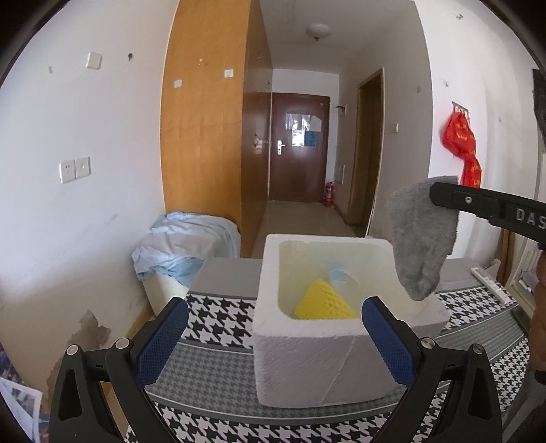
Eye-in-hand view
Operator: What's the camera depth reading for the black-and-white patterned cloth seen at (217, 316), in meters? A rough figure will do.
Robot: 0.35 metres.
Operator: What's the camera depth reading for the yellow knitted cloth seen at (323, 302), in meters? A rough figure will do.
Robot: 0.24 metres.
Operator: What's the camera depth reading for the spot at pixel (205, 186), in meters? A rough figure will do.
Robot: 1.34 metres.
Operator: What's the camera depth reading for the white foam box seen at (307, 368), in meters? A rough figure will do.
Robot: 0.15 metres.
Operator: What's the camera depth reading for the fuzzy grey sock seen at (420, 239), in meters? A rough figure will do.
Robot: 0.15 metres.
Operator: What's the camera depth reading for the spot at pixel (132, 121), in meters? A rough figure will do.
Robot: 0.86 metres.
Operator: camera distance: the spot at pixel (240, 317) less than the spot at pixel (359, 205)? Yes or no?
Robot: Yes.
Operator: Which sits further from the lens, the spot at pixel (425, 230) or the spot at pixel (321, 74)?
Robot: The spot at pixel (321, 74).
